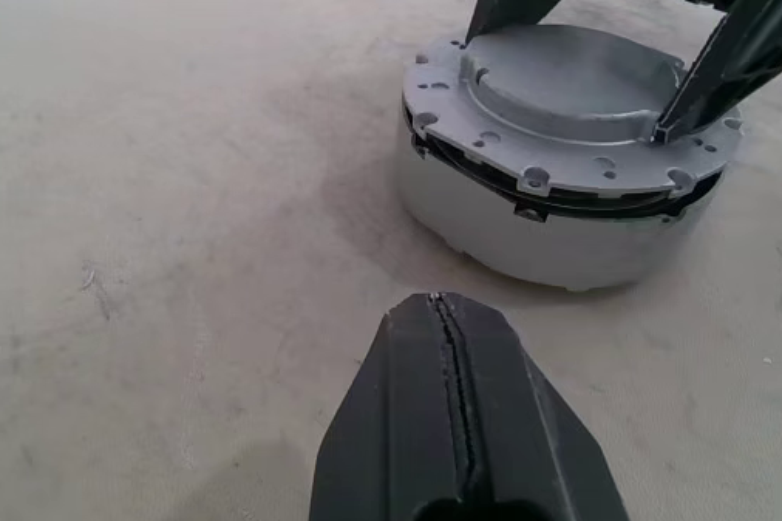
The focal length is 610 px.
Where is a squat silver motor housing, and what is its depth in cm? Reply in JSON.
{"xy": [530, 166], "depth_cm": 14.8}
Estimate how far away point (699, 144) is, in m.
0.16
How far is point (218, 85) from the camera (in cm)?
21.9
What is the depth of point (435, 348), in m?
0.07
